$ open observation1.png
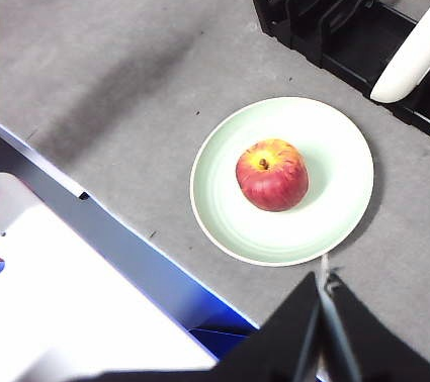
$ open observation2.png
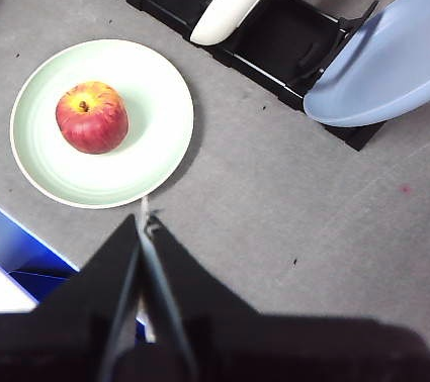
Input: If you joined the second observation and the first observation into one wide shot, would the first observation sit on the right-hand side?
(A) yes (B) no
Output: (B)
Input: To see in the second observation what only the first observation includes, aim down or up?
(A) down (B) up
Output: (B)
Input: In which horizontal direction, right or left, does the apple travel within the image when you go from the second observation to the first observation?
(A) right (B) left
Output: (A)
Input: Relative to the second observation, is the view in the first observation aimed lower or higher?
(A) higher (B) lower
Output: (A)
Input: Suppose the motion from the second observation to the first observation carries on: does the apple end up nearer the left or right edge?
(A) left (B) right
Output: (B)
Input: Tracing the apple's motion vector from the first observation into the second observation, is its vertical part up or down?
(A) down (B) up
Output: (B)
